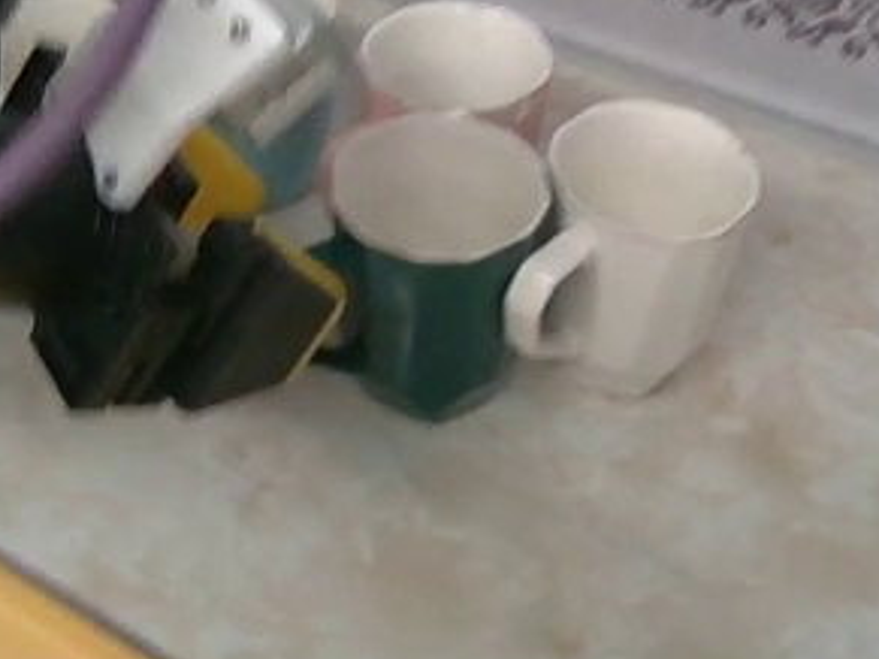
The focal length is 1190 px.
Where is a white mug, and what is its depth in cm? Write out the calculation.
Pixel: (656, 179)
Endpoints: (583, 376), (676, 107)
Apparent size = √((676 - 583)² + (376 - 107)²) = 285 px
Physical size ≈ 12.1 cm
Depth = focal length · physical size / apparent size = 1190 · 12.1 / 285 = 50.5 cm
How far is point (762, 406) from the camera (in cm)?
52.9
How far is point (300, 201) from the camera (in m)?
0.595
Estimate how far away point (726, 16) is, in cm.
70.4
